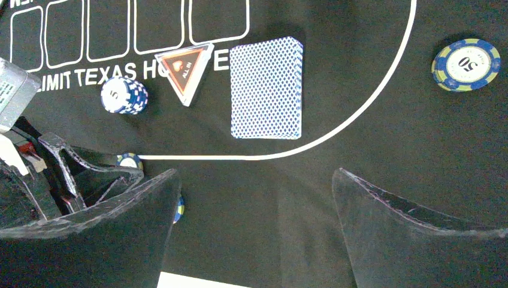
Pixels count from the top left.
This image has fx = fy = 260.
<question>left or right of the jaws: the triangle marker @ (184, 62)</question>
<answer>Left.</answer>
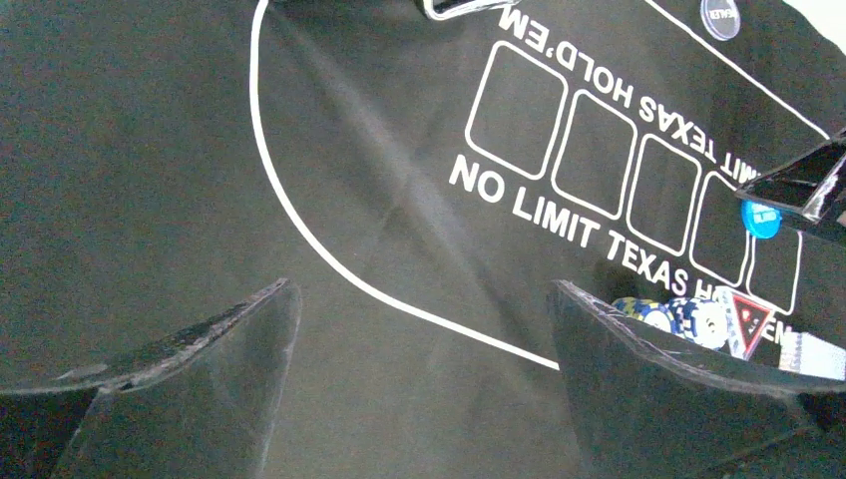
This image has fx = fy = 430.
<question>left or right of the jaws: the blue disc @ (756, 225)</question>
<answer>Right.</answer>
